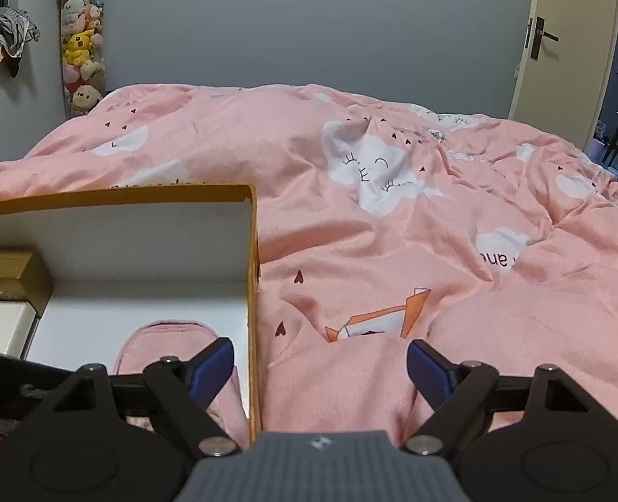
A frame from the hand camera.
The distance between the lens and the open door seen at <567, 38> is 129.8 cm.
The distance separating the point at <332, 187> and the open door seen at <567, 38> is roughly 199.5 cm.
The distance from the camera to the point at <461, 21> is 148.6 cm.
Out of the point at <82, 227> and the point at <250, 123>, the one further from the camera is the point at <250, 123>.
From the point at <39, 260> to the point at <461, 21> it is 206.2 cm.
The range from the camera to the point at <332, 187> is 45.3 cm.
The point at <407, 405> appears at a camera distance of 17.9 cm.
